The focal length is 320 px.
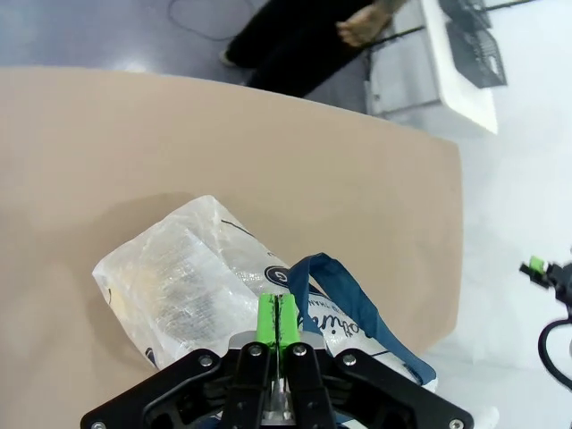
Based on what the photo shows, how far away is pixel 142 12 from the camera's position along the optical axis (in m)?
1.191

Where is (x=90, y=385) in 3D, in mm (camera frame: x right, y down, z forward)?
(-266, 227, 343)

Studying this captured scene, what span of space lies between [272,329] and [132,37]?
5.000ft

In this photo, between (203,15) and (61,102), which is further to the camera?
(203,15)

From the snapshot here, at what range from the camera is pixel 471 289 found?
1.393 m

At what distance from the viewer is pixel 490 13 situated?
46.74 inches

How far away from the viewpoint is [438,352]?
1541mm

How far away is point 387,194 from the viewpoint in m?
0.685

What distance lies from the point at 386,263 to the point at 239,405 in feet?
2.138

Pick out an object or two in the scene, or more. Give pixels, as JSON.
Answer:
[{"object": "blue strap", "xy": [343, 296]}, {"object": "crinkled bag", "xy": [188, 278]}]

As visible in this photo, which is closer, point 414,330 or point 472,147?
point 414,330

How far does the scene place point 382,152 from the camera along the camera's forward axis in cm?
67.9

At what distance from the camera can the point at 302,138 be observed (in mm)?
551

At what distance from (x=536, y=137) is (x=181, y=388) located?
1.574m

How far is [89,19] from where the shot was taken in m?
1.053

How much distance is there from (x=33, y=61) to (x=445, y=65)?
1.580 m

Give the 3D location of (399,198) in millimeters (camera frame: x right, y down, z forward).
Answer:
(259, -46, 709)

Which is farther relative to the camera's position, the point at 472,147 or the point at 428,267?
the point at 472,147
